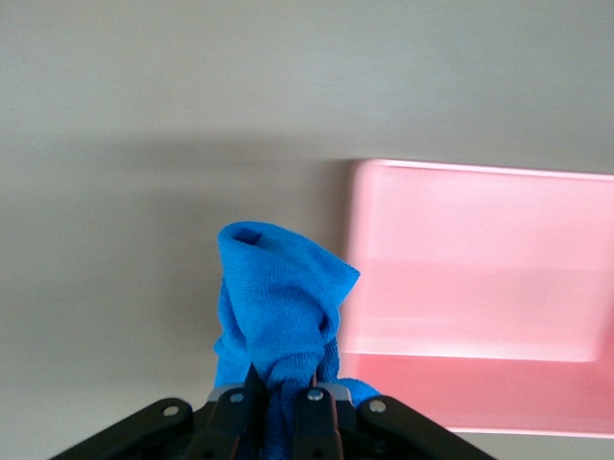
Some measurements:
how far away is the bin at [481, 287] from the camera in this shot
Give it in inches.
15.4 inches
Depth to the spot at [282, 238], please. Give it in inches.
6.0 inches
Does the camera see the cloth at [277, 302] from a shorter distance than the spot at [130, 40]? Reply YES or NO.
YES
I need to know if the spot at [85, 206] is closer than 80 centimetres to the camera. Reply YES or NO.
YES
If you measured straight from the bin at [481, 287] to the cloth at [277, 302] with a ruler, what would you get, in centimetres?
32.5 centimetres
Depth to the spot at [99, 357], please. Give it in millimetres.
405 millimetres
